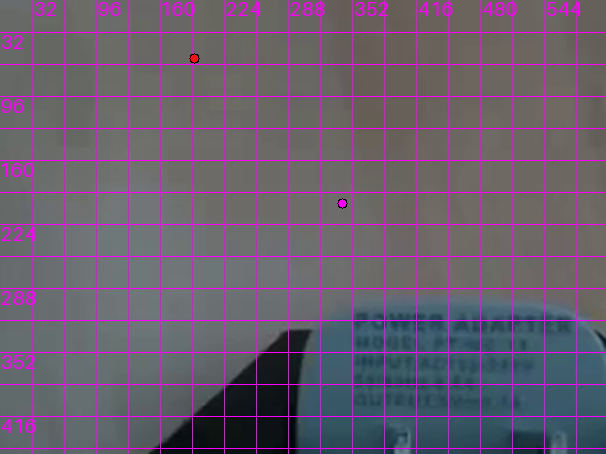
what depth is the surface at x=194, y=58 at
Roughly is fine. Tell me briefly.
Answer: The surface at x=194, y=58 is at a depth of 137 mm.
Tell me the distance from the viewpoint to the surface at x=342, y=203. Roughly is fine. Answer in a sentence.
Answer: Judging by eye, the surface at x=342, y=203 is 129 mm from the camera.
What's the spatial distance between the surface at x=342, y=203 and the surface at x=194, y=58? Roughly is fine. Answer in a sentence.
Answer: Measured point to point, the surface at x=342, y=203 and the surface at x=194, y=58 are 38 mm apart.
